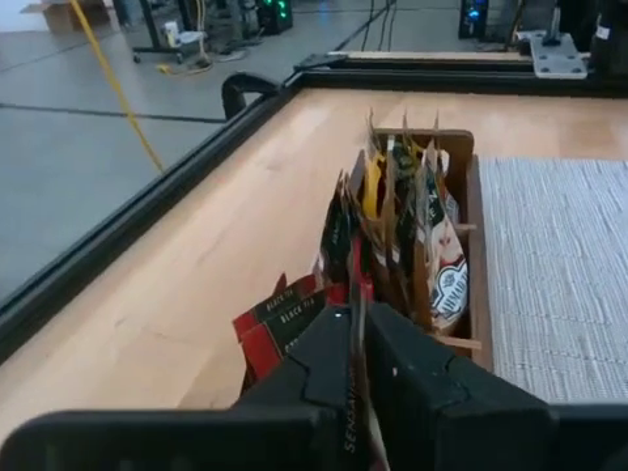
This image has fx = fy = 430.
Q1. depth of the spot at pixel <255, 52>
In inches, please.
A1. 154.2

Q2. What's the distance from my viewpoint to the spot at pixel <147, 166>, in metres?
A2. 2.293

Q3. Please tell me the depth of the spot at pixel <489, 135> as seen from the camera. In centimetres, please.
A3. 40.5

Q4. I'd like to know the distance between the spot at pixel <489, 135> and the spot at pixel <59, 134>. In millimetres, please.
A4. 3094

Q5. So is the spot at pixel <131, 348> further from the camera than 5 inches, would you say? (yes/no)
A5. Yes.

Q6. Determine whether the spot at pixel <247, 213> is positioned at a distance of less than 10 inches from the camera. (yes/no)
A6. No.

